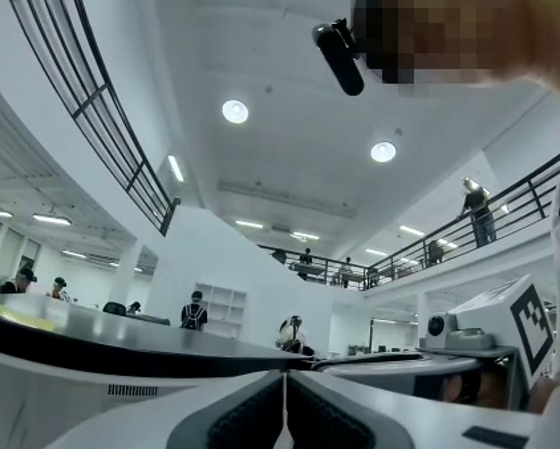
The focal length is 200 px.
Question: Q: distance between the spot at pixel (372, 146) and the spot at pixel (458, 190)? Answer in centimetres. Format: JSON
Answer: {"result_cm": 258.9}

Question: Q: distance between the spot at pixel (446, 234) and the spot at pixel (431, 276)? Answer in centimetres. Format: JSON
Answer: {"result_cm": 116.2}

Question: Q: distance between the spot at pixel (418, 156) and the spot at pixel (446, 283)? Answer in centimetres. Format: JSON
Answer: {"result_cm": 276.7}

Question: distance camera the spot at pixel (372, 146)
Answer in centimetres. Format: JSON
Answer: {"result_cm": 415.7}

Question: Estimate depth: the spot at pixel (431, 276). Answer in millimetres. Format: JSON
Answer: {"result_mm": 3378}

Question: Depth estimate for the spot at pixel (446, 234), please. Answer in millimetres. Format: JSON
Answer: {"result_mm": 3784}

